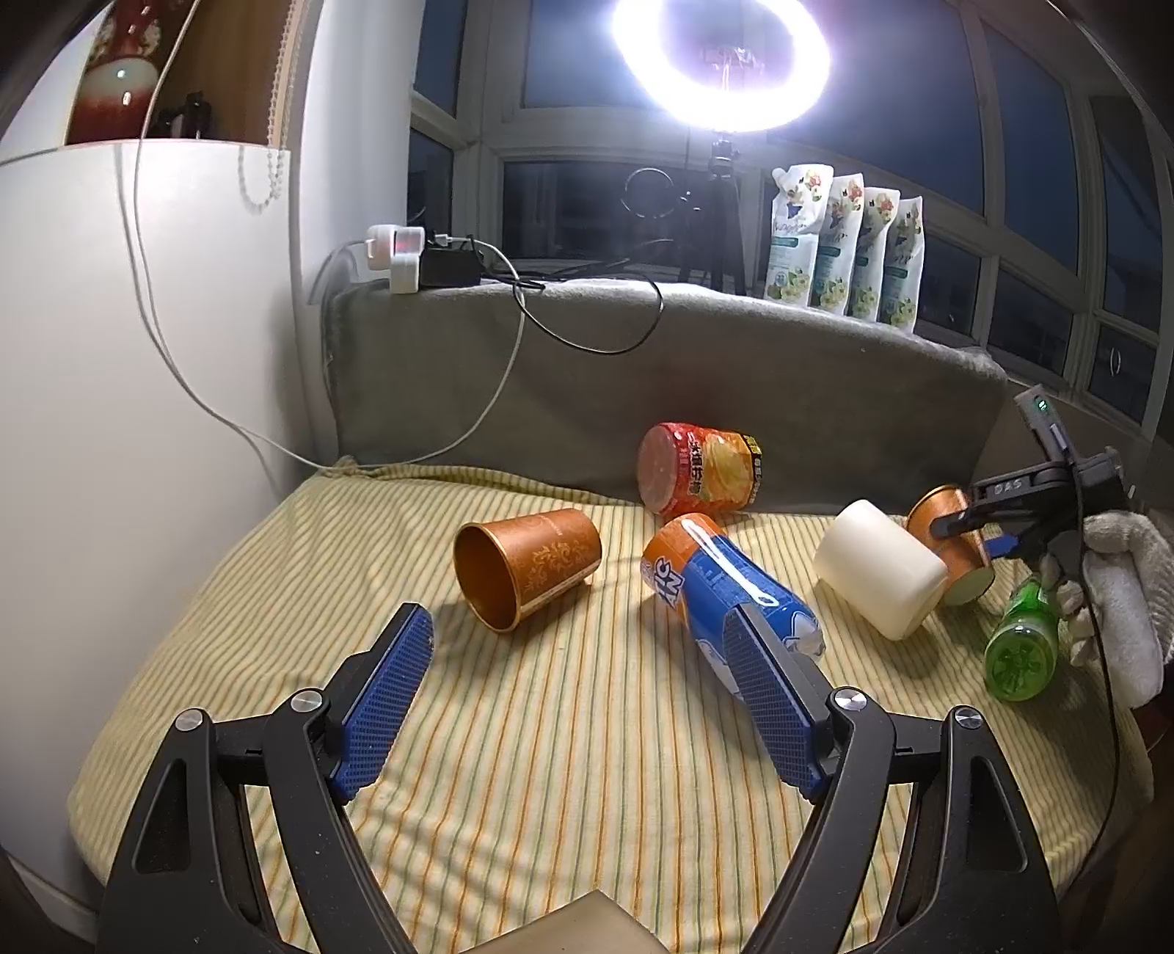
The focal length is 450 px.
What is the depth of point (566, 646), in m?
0.278
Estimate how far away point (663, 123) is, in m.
0.864
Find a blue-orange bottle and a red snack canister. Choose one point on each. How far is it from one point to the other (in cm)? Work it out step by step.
Blue-orange bottle: pixel (726, 593), depth ≈ 24.3 cm
Red snack canister: pixel (696, 477), depth ≈ 37.2 cm
Difference across the image ≈ 7.1 cm
Depth difference = 37.2 − 24.3 = 12.9 cm
Total distance = √(difference across the image² + depth difference²) = √(7.1² + 12.9²) = 14.7 cm
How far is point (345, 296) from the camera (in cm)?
41.8
